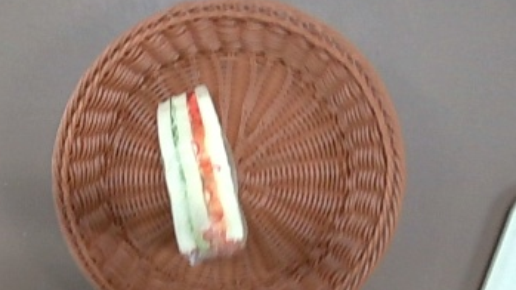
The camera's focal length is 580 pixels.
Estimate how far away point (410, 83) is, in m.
0.510
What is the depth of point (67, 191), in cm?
48.6
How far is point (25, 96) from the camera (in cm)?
52.5
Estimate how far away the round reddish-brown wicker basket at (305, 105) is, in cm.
48.2
